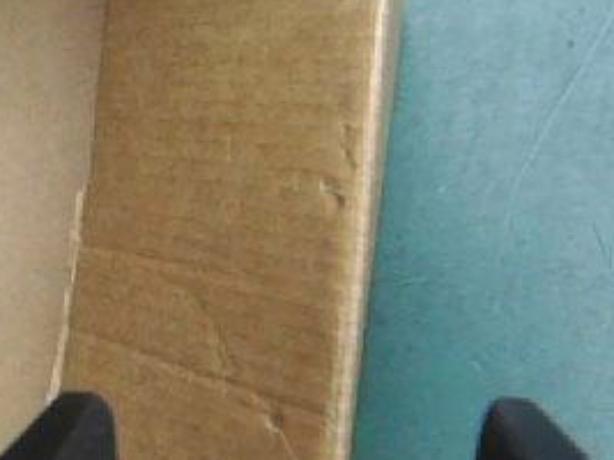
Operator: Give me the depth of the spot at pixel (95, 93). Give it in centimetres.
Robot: ~31.7 centimetres
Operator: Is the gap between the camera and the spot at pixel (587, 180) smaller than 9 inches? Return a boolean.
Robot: False
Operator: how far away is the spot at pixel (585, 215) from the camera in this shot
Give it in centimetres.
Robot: ~31.6 centimetres
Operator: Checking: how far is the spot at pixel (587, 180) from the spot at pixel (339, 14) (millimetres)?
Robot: ~123 millimetres
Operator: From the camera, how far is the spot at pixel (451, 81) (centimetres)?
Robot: ~32.1 centimetres
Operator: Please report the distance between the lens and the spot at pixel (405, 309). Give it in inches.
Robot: ~12.6 inches
